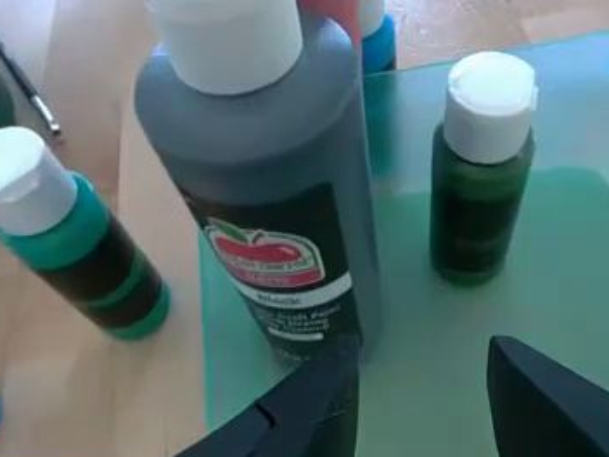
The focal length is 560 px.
From the camera's view, which side of the grey bottle at [248, 89] faces away from the teal bottle at [59, 229], left or right, so a sideways reach there won't hit the teal bottle at [59, 229]? Right
Suppose a robot must pull the teal bottle at [59, 229], not push it, so it ends up further off-centre in the image. Which side of the teal bottle at [59, 229] should the gripper hold, right or left? Left
If the image were flipped left-to-right, on which side of the grey bottle at [248, 89] would the small green bottle at [481, 160] be, right or left? Left
Relative to the small green bottle at [481, 160], is steering to the right a move toward or away from it? Toward
Which of the teal bottle at [59, 229] or the grey bottle at [248, 89] would a wiper moving downward from the image's top border reach sooner? The grey bottle
Compared with the grey bottle at [248, 89], does the teal bottle at [59, 229] need the focus ring turned more toward minimum focus? No
